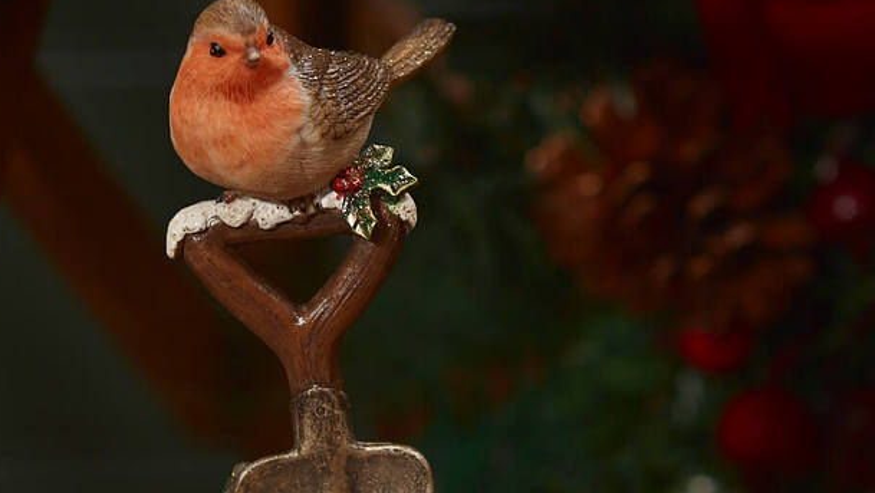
Question: Determine whether the bird figurine near (280, 99) is narrower than 8 centimetres.
Answer: Yep

Question: I'm trying to figure out if the pine cone or the resin ornament is closer to the camera. Which?
Answer: The resin ornament

Question: Of the bird figurine near (280, 99) and the red bauble near (767, 431), which lies nearer to the camera?
Answer: The bird figurine

Question: Let me know whether the pine cone exceeds 4 centimetres in width.
Answer: Yep

